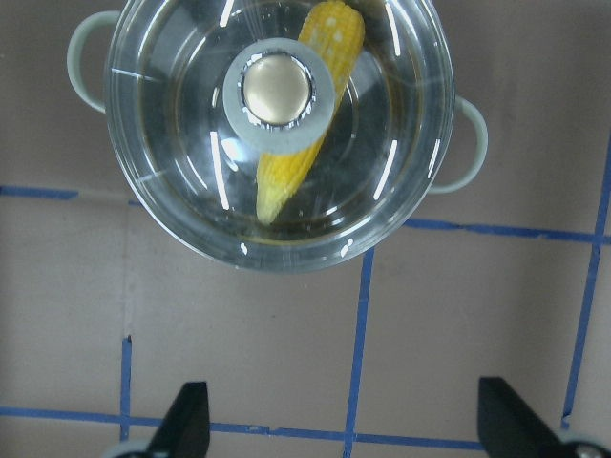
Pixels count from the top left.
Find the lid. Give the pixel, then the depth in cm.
column 382, row 143, 38.7 centimeters
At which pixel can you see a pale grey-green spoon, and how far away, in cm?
no pale grey-green spoon visible
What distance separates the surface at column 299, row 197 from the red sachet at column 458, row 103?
red sachet not visible
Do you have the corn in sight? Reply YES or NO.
YES
